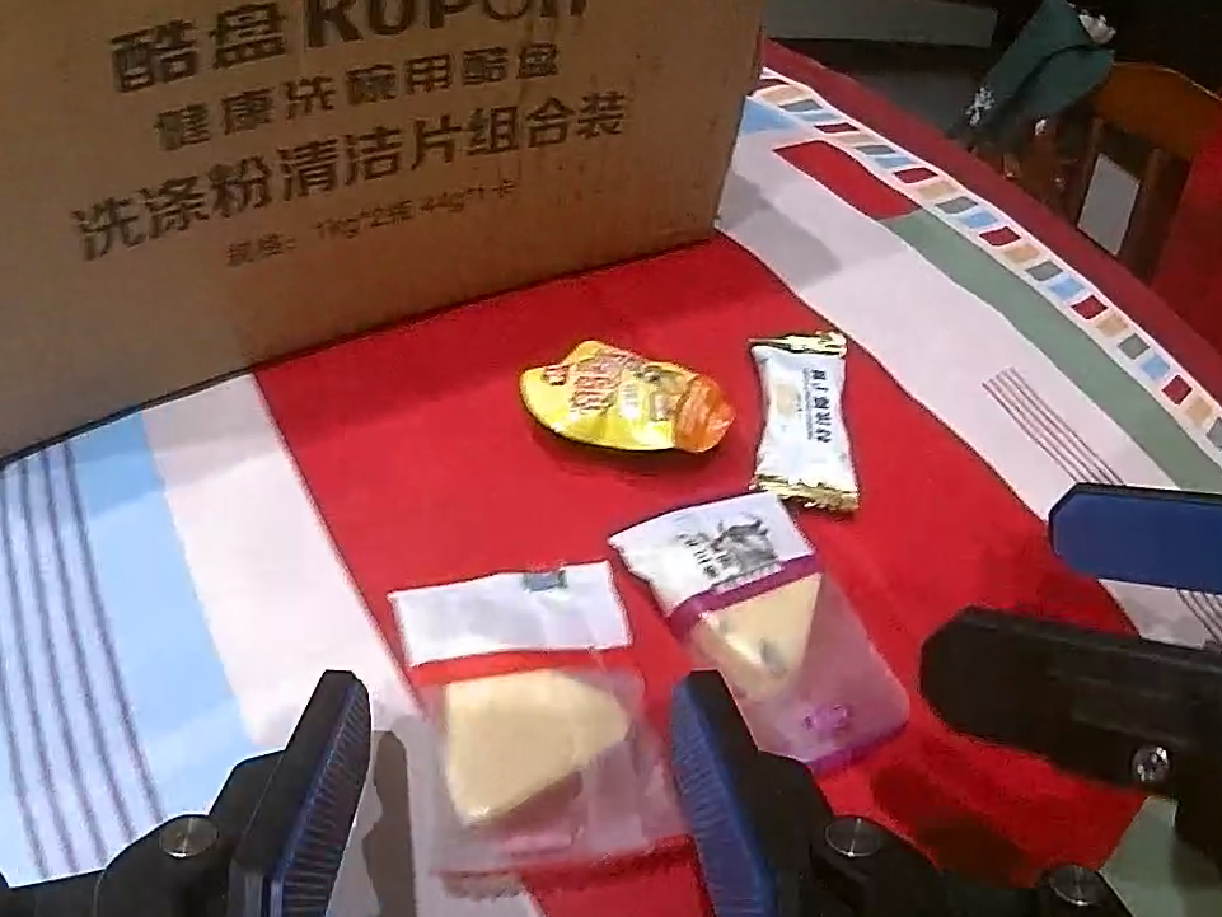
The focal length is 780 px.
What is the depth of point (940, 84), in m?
2.518
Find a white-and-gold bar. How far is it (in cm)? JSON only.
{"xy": [801, 420], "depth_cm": 17.5}
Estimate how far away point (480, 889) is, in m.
0.116
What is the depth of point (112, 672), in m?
0.136
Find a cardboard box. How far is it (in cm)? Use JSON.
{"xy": [274, 71], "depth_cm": 13.3}
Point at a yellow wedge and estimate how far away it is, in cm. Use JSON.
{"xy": [521, 720], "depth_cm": 13.0}
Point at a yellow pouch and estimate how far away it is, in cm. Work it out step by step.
Location: (626, 396)
Edge pixels: (522, 372), (726, 434)
Span in the image = sqrt((726 - 522)^2 + (434 - 372)^2) = 213 px
Real span ≈ 4.7 cm
Distance from the camera = focal length * real span / span in the image = 780 * 4.7 / 213 = 17.2 cm
